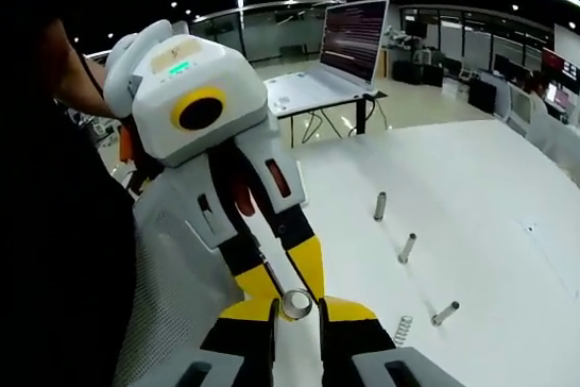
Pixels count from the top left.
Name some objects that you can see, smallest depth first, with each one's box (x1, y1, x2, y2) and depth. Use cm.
- metal spring: [393, 316, 413, 348], 22.4 cm
- office chair: [458, 65, 476, 82], 324.0 cm
- computer monitor: [405, 20, 427, 39], 336.4 cm

